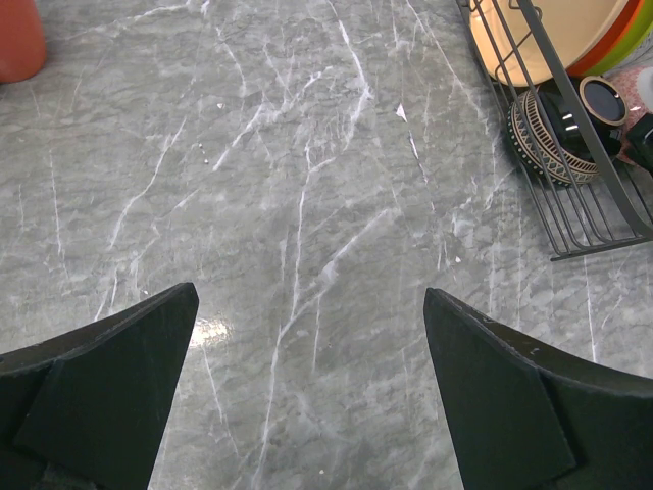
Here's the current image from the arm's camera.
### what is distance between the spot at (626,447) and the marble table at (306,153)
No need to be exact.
Looks like 34 centimetres.

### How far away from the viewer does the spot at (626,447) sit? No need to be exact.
Its depth is about 5 centimetres.

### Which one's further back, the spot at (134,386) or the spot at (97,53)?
The spot at (97,53) is farther.

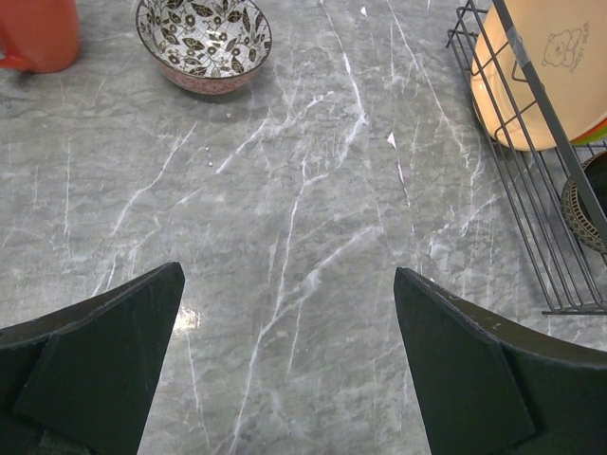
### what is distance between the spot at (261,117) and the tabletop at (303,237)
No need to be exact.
Looks like 13 centimetres.

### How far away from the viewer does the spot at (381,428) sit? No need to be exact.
Its depth is about 30 centimetres.

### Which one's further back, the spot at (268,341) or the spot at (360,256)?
The spot at (360,256) is farther.

